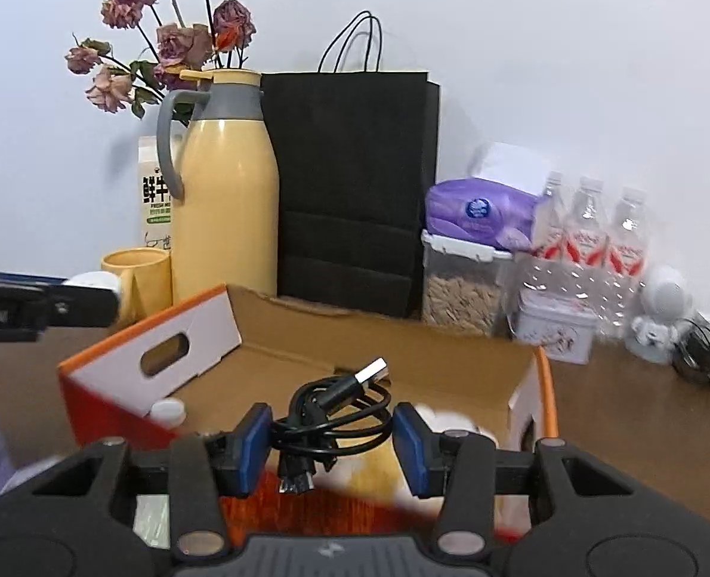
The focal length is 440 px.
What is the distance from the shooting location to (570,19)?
1.635 feet

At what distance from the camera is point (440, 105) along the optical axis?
0.604 meters

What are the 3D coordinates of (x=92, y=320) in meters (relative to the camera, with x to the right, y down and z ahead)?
(-0.099, 0.011, 0.146)

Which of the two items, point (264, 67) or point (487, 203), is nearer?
point (487, 203)

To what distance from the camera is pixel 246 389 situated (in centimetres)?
39.6

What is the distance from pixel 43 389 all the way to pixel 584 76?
2.513 feet

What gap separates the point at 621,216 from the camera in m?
0.535

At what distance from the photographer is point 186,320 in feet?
1.299

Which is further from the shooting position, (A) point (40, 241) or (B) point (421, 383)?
(A) point (40, 241)

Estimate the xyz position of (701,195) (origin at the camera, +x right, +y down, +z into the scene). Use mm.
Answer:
(513, -143, 497)

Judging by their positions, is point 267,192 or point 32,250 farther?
point 32,250

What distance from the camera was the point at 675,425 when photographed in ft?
1.210

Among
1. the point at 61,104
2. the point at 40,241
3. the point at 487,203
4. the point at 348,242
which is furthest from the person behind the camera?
the point at 40,241

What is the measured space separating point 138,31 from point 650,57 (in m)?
0.933

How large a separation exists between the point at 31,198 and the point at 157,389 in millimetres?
1015

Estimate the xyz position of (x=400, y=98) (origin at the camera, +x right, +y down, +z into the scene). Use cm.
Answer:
(5.8, -23.4, 51.0)

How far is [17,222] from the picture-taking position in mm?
1030

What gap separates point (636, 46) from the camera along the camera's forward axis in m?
0.474

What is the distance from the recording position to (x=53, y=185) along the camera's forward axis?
93.1cm

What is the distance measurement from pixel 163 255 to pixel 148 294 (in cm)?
7.0

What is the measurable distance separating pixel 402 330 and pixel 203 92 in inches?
13.62

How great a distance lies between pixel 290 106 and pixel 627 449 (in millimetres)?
578

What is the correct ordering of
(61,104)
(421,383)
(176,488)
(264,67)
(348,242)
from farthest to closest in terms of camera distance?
1. (61,104)
2. (264,67)
3. (348,242)
4. (421,383)
5. (176,488)
